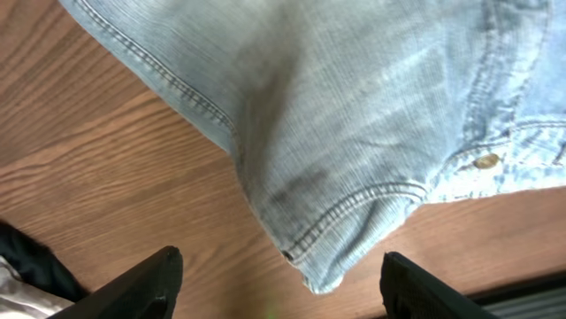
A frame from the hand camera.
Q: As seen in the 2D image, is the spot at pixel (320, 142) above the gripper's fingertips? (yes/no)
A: Yes.
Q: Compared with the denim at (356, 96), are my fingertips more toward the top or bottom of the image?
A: The fingertips are closer to the bottom edge than the denim at (356, 96).
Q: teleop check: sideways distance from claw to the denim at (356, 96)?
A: Around 5 cm right.
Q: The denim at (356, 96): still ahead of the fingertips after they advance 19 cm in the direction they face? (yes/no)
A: no
